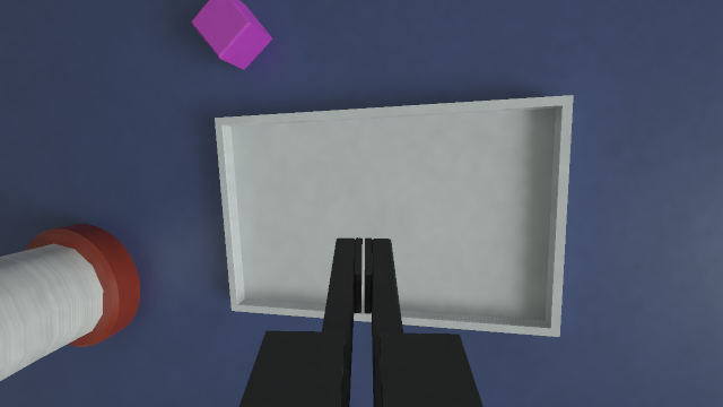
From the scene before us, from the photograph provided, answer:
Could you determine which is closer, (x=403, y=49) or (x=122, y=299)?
(x=403, y=49)

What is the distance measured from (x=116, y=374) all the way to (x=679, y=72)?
416 millimetres

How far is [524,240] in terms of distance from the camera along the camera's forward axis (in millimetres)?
181

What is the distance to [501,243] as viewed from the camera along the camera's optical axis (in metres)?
0.184

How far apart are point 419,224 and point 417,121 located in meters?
0.059

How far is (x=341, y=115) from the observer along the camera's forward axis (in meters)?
0.183

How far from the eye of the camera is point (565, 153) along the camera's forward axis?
162mm

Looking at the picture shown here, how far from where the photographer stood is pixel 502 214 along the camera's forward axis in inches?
7.14

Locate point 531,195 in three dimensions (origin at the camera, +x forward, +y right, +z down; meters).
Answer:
(0.177, 0.091, -0.005)

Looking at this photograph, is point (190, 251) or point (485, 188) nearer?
point (485, 188)

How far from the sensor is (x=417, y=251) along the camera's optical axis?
0.195m

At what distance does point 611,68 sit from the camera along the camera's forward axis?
164mm

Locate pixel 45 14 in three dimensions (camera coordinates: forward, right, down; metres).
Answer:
(0.231, -0.221, -0.133)

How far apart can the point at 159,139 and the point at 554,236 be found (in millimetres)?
251

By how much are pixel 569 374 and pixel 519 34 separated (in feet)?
0.624

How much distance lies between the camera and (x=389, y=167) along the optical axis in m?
0.191
